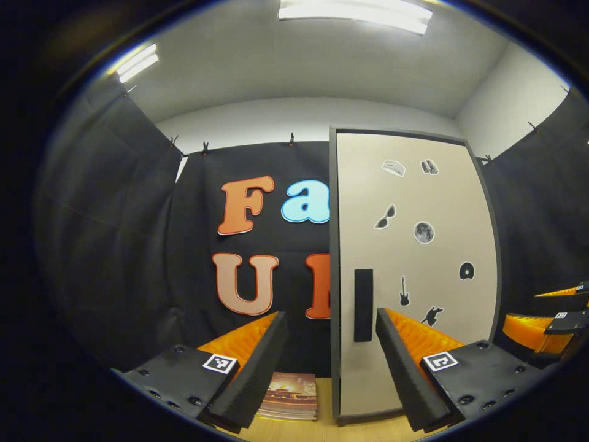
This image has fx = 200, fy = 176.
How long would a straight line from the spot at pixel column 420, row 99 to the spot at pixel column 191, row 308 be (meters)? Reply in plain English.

The straight-line distance between the spot at pixel column 420, row 99 and the spot at pixel column 191, row 308 is 2.74 m.

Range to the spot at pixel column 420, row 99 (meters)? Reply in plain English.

The distance between the lens and the spot at pixel column 420, row 99 is 1.36 m.

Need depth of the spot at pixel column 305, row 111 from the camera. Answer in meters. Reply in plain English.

Seen from the camera, the spot at pixel column 305, row 111 lies at a depth of 1.61 m.

